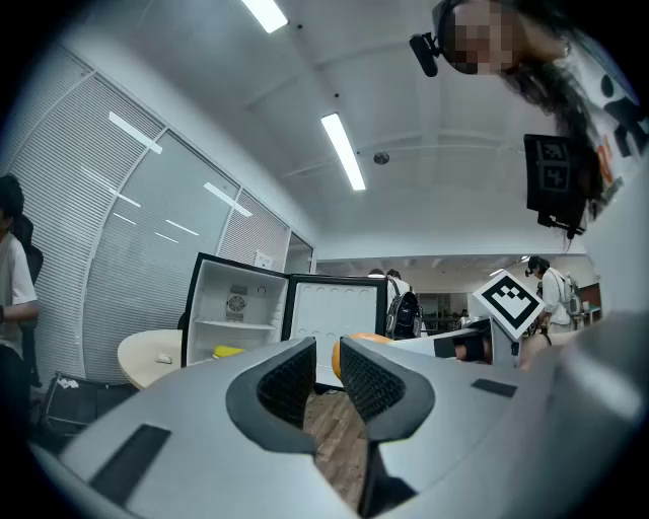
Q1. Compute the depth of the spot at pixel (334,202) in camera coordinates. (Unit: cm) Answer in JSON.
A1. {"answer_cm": 340.8}

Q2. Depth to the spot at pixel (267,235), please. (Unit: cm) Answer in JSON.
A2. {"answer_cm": 216.4}

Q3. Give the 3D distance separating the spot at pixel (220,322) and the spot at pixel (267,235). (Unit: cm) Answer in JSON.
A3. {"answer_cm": 178.6}

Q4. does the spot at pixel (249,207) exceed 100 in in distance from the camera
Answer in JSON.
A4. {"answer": false}

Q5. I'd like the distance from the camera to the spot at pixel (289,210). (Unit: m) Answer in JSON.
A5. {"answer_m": 2.640}

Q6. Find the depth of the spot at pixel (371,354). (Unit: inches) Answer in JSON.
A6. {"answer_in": 2.9}

